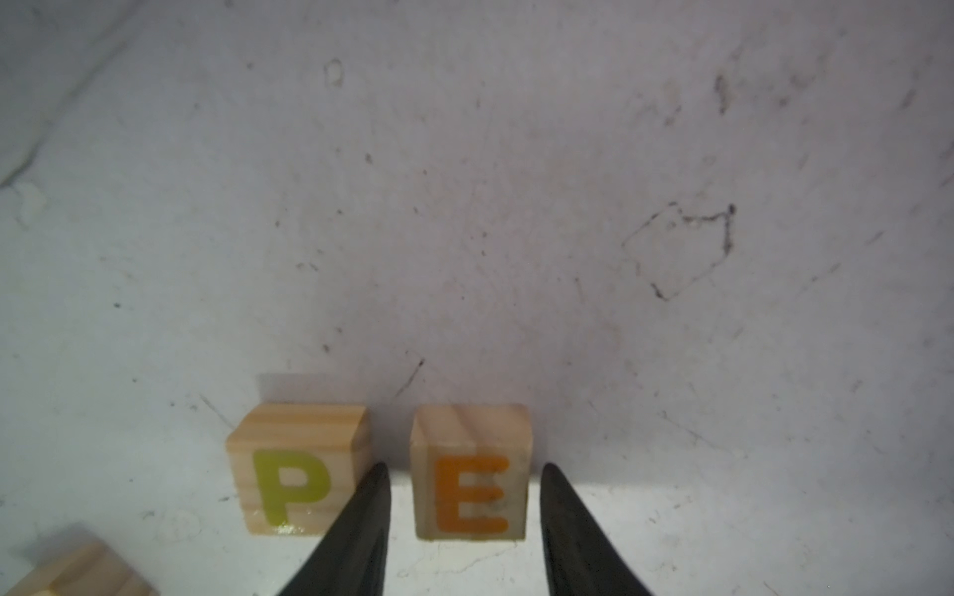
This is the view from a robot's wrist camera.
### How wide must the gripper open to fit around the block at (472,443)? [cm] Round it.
3 cm

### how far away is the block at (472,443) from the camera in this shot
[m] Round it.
0.08 m

